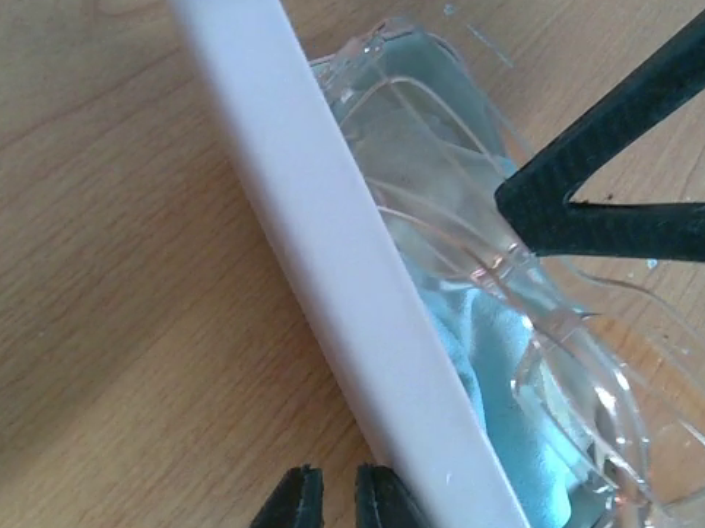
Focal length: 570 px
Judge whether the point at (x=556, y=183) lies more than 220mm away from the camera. No
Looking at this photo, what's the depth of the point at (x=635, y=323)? 219mm
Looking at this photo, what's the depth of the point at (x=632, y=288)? 217mm
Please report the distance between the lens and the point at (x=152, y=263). 145mm
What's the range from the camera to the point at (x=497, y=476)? 84mm
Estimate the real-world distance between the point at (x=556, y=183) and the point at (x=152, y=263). 100mm
